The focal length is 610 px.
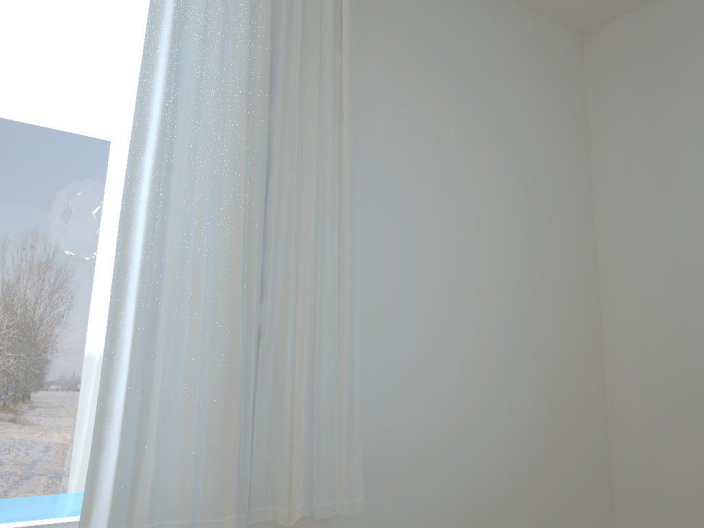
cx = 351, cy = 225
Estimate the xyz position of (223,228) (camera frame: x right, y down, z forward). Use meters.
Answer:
(-0.36, 0.01, 1.71)

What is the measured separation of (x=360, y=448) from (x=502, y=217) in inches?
44.8

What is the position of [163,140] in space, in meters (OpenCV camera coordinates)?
(-0.52, -0.24, 1.69)

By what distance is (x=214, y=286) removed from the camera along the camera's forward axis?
5.47 feet

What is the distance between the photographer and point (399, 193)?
7.28 feet

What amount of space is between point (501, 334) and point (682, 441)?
0.82 meters

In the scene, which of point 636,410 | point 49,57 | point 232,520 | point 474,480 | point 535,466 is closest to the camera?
point 232,520

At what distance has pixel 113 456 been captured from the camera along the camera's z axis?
1456 millimetres

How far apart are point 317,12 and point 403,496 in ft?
5.41

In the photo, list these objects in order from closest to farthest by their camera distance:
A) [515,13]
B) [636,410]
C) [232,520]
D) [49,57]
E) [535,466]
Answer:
[232,520], [49,57], [535,466], [636,410], [515,13]

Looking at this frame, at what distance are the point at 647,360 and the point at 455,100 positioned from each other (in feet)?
4.43

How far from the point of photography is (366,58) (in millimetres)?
2246

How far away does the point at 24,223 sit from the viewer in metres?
1.60

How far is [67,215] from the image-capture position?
5.47 ft

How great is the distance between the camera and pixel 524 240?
8.38ft

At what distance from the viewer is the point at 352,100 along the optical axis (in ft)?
6.84

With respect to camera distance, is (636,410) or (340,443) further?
(636,410)

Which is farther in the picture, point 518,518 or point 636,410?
point 636,410

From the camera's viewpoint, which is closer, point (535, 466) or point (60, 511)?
point (60, 511)

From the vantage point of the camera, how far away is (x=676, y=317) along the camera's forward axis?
2.48 metres

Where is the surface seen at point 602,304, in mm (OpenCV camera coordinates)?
(1138, 360, 2763)

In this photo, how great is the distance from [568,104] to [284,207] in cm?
170

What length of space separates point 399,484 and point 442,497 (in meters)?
0.20
